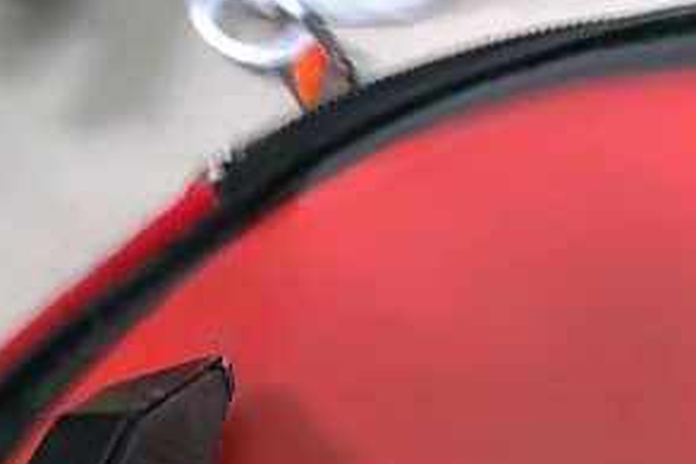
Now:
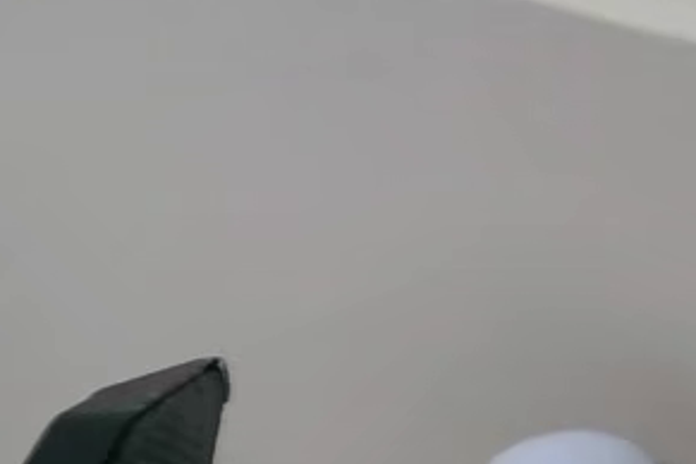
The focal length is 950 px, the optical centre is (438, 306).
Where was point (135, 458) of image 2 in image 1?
on the gripper
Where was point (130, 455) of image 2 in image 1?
on the gripper
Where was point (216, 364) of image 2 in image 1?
on the gripper
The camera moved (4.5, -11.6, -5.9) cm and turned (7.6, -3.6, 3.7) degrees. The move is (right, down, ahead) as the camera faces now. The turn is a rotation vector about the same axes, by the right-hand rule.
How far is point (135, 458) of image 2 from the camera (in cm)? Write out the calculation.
Match in image 1: it moves with the camera, so can't triangulate
Estimated depth ≈ 7.7 cm
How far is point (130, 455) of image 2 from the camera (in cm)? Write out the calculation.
Match in image 1: it moves with the camera, so can't triangulate
Estimated depth ≈ 7.5 cm
